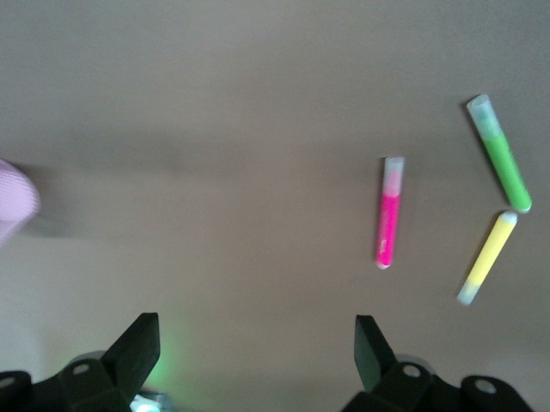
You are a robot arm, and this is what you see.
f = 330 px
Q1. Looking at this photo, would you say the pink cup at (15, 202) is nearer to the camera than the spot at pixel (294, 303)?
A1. Yes

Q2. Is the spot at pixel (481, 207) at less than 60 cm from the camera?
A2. Yes

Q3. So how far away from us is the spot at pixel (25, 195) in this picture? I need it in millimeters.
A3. Around 322 mm

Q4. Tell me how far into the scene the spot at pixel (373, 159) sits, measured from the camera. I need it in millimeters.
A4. Around 297 mm

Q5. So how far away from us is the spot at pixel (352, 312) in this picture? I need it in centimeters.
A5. Around 42.6 cm

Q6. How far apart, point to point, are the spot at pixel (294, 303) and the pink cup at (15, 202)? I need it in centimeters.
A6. Around 31.9 cm

